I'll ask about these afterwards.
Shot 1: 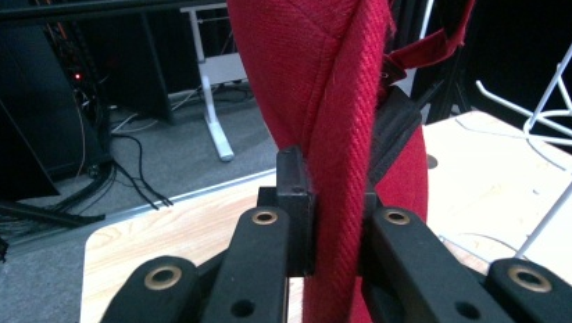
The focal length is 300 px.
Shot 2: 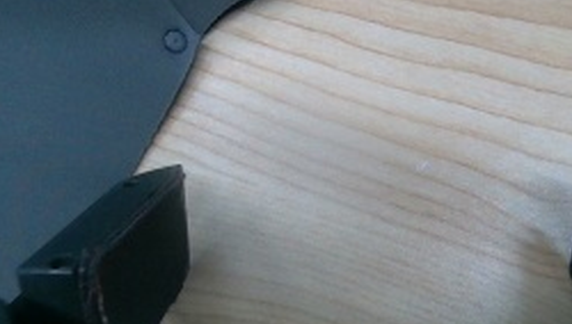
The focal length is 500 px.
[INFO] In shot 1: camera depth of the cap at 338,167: 8.0 cm
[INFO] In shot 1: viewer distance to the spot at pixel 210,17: 157.7 cm
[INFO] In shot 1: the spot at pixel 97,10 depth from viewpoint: 79.0 cm
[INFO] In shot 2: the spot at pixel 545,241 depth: 10.3 cm
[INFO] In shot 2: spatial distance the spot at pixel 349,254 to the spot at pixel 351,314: 1.3 cm
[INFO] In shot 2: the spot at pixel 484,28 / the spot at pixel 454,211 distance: 5.5 cm
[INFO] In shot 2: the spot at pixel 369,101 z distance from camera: 12.4 cm
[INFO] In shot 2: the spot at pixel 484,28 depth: 13.1 cm
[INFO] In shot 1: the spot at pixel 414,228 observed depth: 7.2 cm
